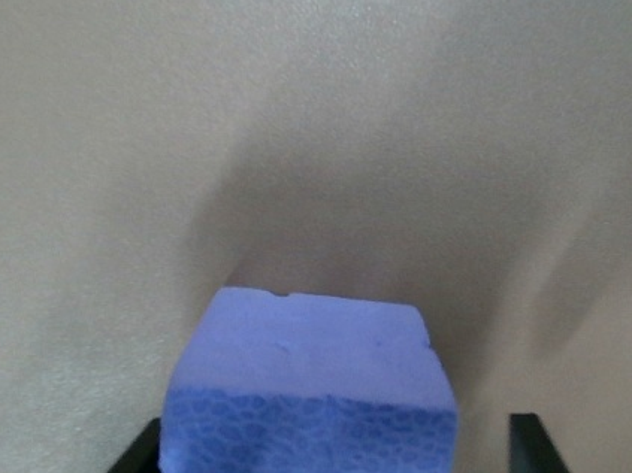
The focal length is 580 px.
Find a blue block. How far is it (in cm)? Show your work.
Location: (308, 436)
Edge pixels: (162, 427), (455, 436)
Span in the image = √((455 - 162)² + (436 - 427)²) = 293 px
True span ≈ 5.7 cm
Depth = focal length × true span / span in the image = 580 × 5.7 / 293 = 11.3 cm
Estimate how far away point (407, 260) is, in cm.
16.8
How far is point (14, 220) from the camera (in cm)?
15.6
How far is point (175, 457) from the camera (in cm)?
11.0
